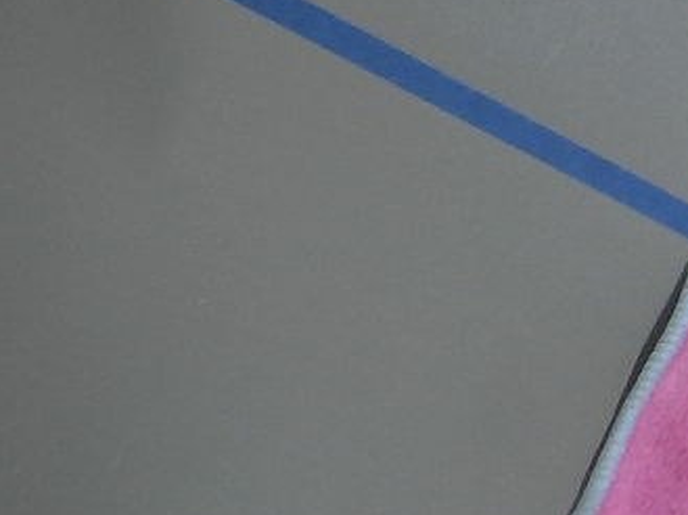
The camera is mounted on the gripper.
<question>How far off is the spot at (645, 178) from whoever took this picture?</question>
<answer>318 millimetres</answer>
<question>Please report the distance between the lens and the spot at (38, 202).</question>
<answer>255 millimetres</answer>
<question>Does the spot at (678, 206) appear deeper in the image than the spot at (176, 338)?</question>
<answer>yes</answer>
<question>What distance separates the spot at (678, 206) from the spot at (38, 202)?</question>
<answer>201 millimetres</answer>
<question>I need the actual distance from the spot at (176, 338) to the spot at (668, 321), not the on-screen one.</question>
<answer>159 millimetres</answer>
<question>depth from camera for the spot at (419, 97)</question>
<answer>290 millimetres</answer>
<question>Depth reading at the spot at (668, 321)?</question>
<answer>325 millimetres</answer>
